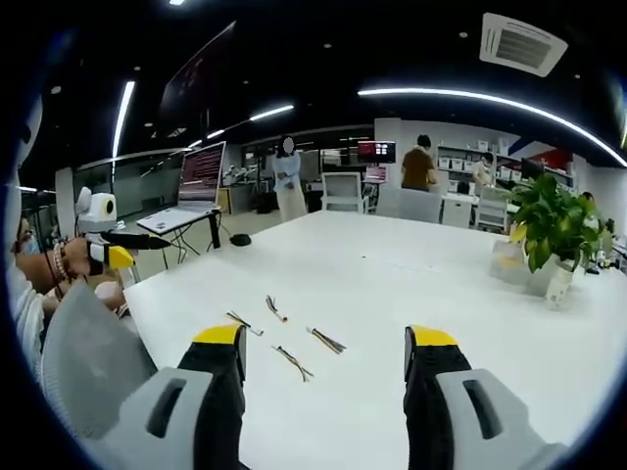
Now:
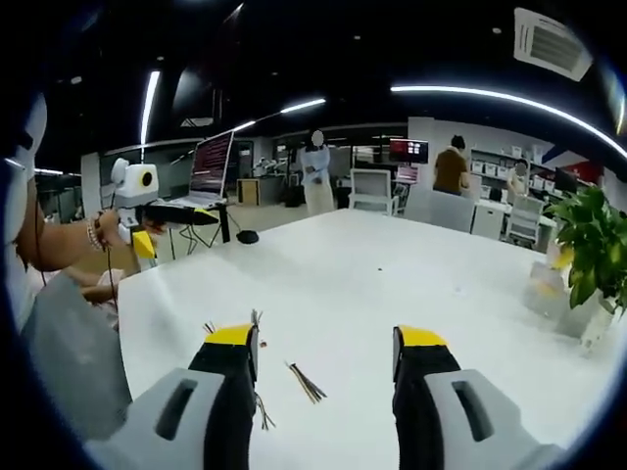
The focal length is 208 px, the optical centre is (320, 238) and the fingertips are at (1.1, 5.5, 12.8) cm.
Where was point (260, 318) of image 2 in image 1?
[274, 303]
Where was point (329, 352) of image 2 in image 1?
[339, 320]
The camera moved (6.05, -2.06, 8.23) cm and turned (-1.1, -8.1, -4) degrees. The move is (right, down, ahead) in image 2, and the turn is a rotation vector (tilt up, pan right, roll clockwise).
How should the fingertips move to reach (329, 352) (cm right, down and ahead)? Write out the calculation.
Match in image 1: (339, 320)
Lens distortion: significant, but it mostly cancels in the depth
Corrected for the turn = (339, 320) rotated by (1.1, 8.1, 4) degrees = (363, 319)
Parallax in x = 363 - 329 = 34 px
Pixels from centre = 363 - 320 = 43 px
Depth = (focal length * move right - pixels from centre * move ahead) / parallax = (208 * 6.05 - 43 * 8.23) / 34 = (1258.4 - 353.89) / 34 = 904.51 / 34 = 26.6 cm
Right of the camera: about 1.3 cm
Down from the camera: about 16.5 cm
Offset = (right, down, depth) - fingertips = (1.3, 16.5, 26.6) - (1.1, 5.5, 12.8) = (0.2, 11.0, 13.8) cm
If I closed now, would that point be between the fingertips? no
